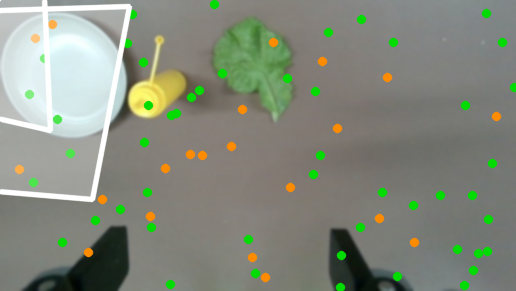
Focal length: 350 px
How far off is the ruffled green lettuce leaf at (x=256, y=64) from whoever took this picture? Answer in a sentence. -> From the lens, the ruffled green lettuce leaf at (x=256, y=64) is about 55.3 centimeters away.
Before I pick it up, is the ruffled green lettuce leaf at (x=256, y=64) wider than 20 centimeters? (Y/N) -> N
